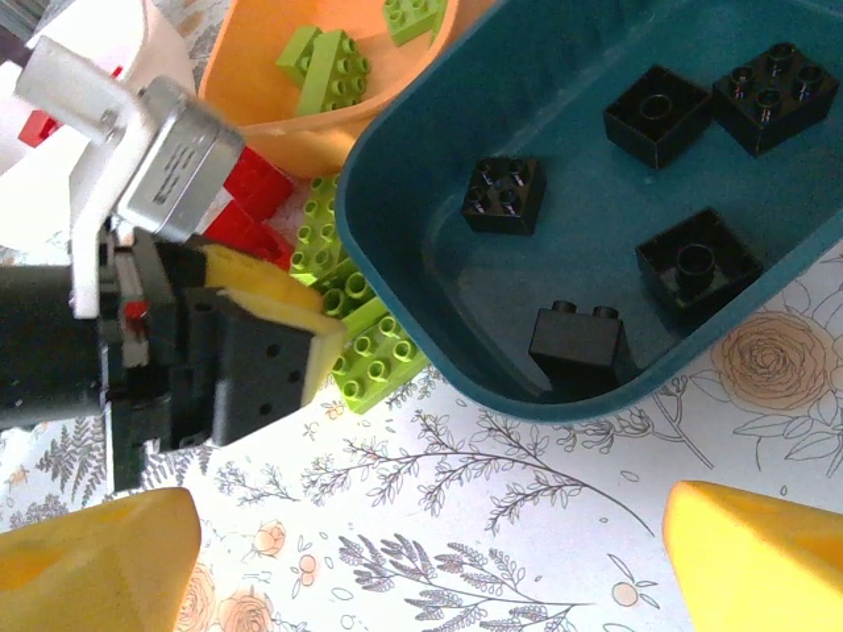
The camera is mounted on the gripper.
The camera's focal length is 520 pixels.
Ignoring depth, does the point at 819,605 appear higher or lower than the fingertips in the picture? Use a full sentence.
The point at 819,605 is lower in the picture.
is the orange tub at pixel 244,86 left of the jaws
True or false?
true
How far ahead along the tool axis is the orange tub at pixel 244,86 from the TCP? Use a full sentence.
The along-axis distance from the fingertips to the orange tub at pixel 244,86 works out to 28.3 centimetres.
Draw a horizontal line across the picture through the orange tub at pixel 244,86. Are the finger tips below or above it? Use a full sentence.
In the picture, the finger tips are below the orange tub at pixel 244,86.
